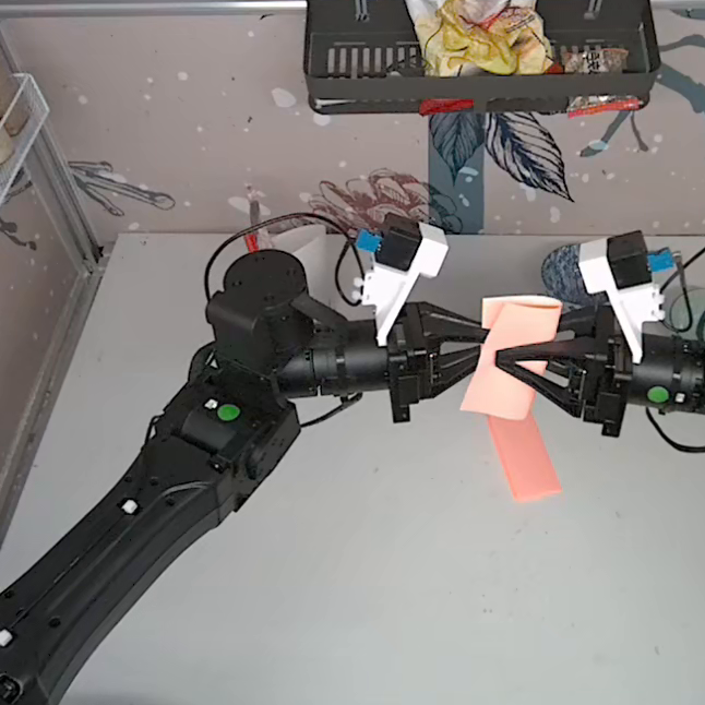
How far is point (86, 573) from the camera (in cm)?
46.1
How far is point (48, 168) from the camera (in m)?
1.13
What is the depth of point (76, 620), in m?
0.45
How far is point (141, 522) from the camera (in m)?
0.49
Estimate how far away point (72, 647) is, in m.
0.52
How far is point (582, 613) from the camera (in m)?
0.87
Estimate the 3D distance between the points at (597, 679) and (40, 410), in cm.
81.5
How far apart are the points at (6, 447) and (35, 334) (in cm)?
17.5
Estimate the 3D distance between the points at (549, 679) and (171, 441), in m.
0.52
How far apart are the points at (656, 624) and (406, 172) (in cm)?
70.5
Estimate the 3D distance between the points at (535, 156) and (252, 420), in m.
0.76
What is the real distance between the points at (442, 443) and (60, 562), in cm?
58.2
